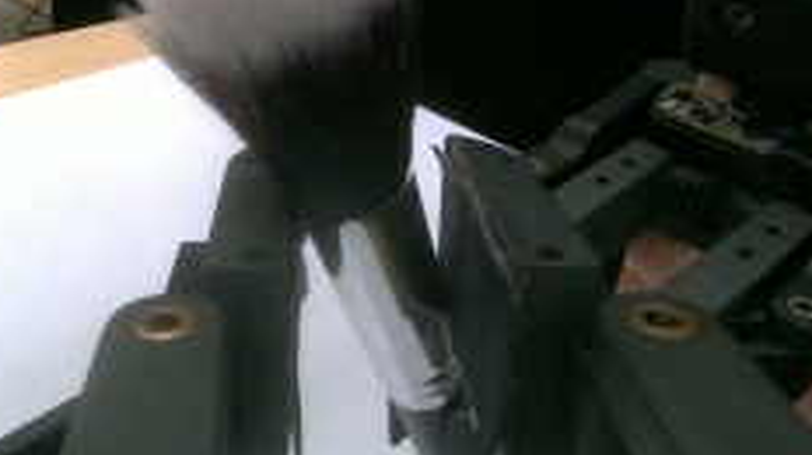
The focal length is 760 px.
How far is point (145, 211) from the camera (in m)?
0.395
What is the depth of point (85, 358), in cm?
30.4
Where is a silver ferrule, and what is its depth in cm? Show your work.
Location: (383, 267)
Edge pixels: (352, 321), (440, 286)
Apparent size = sqrt((440 - 352)^2 + (321 - 286)^2) = 95 px
Real size: about 1.2 cm
Depth = focal length * real size / apparent size = 760 * 1.2 / 95 = 9.6 cm
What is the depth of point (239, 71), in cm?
7.6
